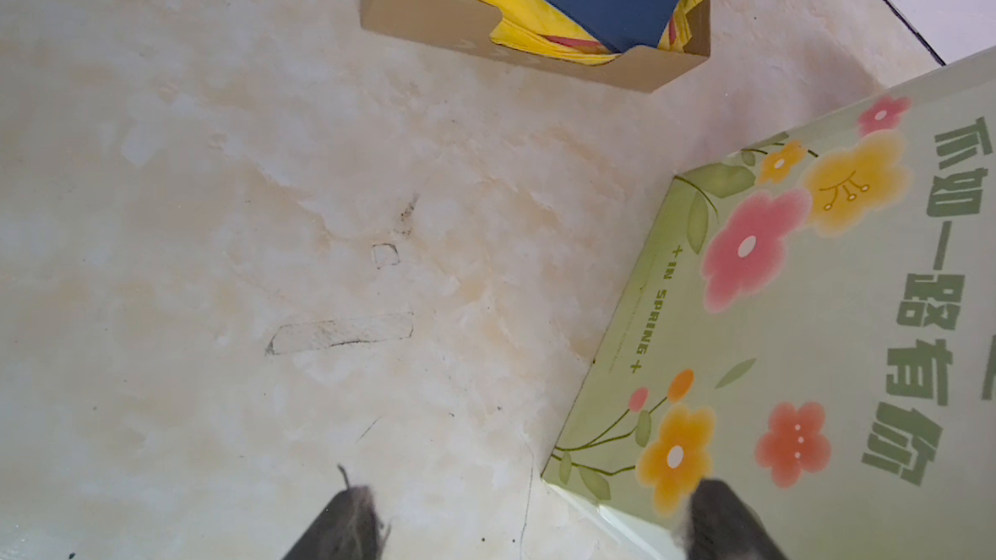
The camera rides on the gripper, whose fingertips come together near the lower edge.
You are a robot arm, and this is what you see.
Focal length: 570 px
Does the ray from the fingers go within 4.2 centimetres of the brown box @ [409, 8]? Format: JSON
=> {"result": false}
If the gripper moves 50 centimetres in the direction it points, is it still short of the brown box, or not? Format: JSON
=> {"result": false}
